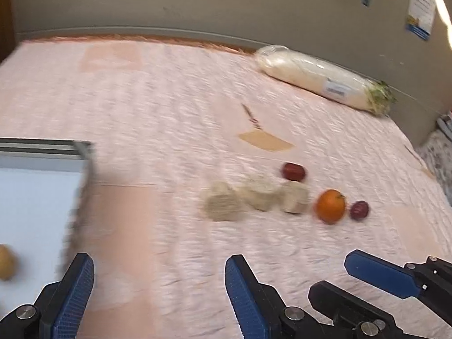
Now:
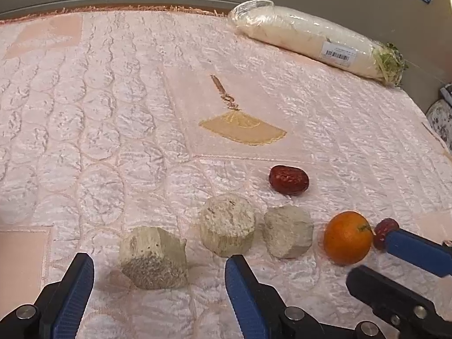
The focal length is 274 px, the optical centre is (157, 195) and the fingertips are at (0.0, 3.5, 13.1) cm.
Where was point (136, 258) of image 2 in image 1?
[216, 195]
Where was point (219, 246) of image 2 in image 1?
[255, 200]
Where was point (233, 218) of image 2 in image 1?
[263, 185]
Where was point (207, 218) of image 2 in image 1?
[248, 184]
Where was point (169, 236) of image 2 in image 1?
[231, 189]
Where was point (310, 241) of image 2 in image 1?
[306, 201]
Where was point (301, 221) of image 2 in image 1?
[302, 188]
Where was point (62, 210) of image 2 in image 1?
[159, 176]
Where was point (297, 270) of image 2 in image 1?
[299, 222]
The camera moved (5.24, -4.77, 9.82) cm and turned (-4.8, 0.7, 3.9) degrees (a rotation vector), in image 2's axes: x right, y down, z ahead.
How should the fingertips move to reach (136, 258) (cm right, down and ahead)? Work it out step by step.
Same point in image 1: (216, 195)
Lens distortion: small
With the camera's turn undone = (216, 195) rotated by (4.8, -0.7, -3.9) degrees = (212, 168)
Shift in y = 168 − 258 = -90 px
Pixels from centre = 168 − 195 = -27 px
Depth = (focal length × move down − pixels from centre × move ahead) / shift = (274 × (-4.77) − (-27) × 9.82) / (-90) = (-1306.98 − (-265.14)) / (-90) = -1041.84 / (-90) = 11.6 cm
Right of the camera = (x − centre x) × depth / focal length = (136 − 157) × 11.6 / 274 = -0.9 cm
Down from the camera = (y − centre y) × depth / focal length = (258 − 195) × 11.6 / 274 = 2.7 cm
Offset = (right, down, depth) − fingertips = (-0.9, 2.7, 11.6) − (0.0, 3.5, 13.1) = (-0.9, -0.8, -1.5) cm
If I closed now, would that point be between the fingertips? maybe
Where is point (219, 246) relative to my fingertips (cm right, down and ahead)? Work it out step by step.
Same point in image 1: (255, 200)
Lens distortion: small
With the camera's turn undone = (255, 200) rotated by (4.8, -0.7, -3.9) degrees = (251, 170)
Shift in y = 170 − 246 = -76 px
Pixels from centre = 170 − 195 = -25 px
Depth = (focal length × move down − pixels from centre × move ahead) / shift = (274 × (-4.77) − (-25) × 9.82) / (-76) = (-1306.98 − (-245.5)) / (-76) = -1061.48 / (-76) = 14.0 cm
Right of the camera = (x − centre x) × depth / focal length = (219 − 157) × 14.0 / 274 = 3.2 cm
Down from the camera = (y − centre y) × depth / focal length = (246 − 195) × 14.0 / 274 = 2.6 cm
Offset = (right, down, depth) − fingertips = (3.2, 2.6, 14.0) − (0.0, 3.5, 13.1) = (3.2, -0.9, 0.9) cm
If I closed now, would that point be between the fingertips? maybe
